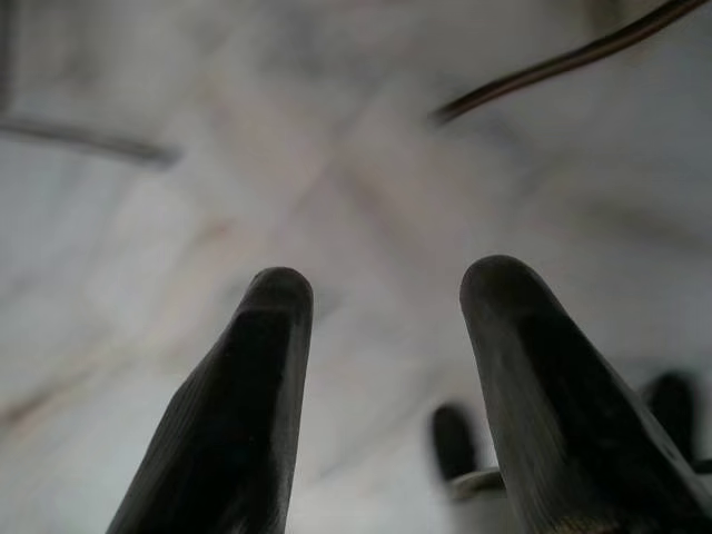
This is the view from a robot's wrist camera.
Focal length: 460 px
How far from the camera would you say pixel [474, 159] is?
I'd say 70.9 cm.
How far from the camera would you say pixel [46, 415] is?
I'd say 73.0 cm.
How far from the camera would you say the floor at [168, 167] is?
I'd say 73.8 cm.
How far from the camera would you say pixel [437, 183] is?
I'd say 70.5 cm.
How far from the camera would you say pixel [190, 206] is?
I'd say 72.9 cm.
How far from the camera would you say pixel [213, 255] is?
I'd say 71.6 cm.
